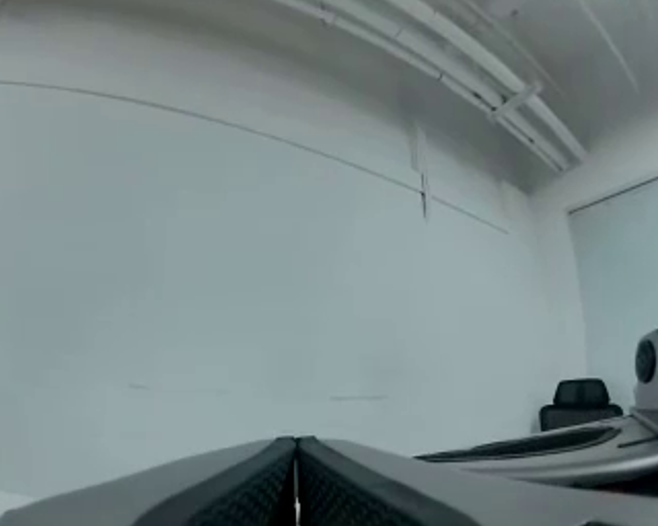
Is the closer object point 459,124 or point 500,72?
point 500,72

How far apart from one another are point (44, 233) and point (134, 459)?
2.676 ft

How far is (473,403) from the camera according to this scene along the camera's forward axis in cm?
151.8

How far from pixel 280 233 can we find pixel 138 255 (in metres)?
0.548

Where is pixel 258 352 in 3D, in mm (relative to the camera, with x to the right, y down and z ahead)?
(-251, 321, 1058)

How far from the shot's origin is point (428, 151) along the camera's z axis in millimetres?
1929

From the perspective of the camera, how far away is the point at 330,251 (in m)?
1.331

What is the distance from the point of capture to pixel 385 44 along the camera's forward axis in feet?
4.709

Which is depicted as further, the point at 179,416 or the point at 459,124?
the point at 459,124

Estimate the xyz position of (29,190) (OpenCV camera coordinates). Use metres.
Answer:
(-1.040, -0.282, 0.800)

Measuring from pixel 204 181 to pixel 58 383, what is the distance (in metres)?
0.886

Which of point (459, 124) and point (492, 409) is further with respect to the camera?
point (459, 124)

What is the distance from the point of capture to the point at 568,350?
2001 millimetres

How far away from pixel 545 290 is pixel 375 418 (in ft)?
6.269

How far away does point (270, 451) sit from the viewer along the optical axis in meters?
0.089

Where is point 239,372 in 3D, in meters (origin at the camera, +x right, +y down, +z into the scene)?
(-0.307, 0.383, 1.005)

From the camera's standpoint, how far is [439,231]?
68.52 inches

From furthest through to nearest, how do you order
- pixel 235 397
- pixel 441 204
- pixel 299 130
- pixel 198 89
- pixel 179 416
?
pixel 441 204 → pixel 299 130 → pixel 198 89 → pixel 235 397 → pixel 179 416

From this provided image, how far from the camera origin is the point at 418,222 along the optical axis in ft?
5.477

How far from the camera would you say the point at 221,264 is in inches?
42.69

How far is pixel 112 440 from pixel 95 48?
164.4 centimetres

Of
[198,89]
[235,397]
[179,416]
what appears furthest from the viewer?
[198,89]

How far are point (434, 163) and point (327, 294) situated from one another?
121.7 cm
